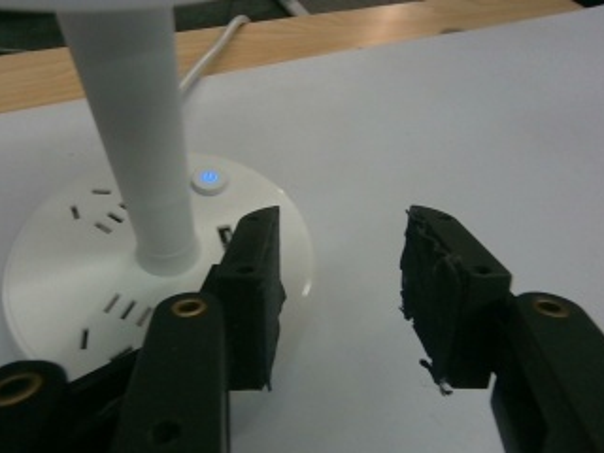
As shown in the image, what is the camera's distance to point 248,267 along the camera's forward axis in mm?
80

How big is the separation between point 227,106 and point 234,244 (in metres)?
0.20

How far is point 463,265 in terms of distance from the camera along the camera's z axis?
0.08 meters

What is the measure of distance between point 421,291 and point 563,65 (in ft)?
1.23

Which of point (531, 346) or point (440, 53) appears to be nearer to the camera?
point (531, 346)

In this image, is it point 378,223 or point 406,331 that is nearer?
point 406,331

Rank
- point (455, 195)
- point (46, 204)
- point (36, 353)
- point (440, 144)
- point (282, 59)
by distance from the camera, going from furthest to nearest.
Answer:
point (282, 59) → point (440, 144) → point (455, 195) → point (46, 204) → point (36, 353)

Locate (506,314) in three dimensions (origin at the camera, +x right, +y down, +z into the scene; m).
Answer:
(0.037, 0.016, 0.073)

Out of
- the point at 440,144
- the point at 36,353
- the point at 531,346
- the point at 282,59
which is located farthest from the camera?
the point at 282,59

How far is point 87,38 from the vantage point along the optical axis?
0.08m

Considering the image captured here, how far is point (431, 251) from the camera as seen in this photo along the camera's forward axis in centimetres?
8.9

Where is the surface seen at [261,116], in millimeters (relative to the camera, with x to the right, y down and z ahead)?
(-26, -71, 265)

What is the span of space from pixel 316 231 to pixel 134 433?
16.9cm

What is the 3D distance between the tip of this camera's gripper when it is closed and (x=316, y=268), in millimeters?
87

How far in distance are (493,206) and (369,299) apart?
0.11m

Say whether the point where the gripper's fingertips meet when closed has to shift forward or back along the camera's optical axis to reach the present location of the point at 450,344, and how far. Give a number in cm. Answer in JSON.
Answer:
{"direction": "back", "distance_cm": 3.5}

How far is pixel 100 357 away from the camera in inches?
5.22

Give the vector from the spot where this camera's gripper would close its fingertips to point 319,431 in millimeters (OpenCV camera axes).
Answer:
(-4, 71, 42)

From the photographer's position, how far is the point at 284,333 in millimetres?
149

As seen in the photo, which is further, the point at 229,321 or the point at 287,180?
the point at 287,180

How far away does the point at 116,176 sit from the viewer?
0.12m

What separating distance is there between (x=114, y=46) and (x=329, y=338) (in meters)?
0.14

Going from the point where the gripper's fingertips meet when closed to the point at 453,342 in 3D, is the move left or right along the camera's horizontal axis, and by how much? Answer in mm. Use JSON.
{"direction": "right", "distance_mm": 18}

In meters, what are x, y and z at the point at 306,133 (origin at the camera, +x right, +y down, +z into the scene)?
(0.003, -0.059, 0.260)

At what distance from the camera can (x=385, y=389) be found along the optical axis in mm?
168

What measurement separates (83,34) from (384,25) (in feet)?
1.20

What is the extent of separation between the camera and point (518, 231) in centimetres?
23.3
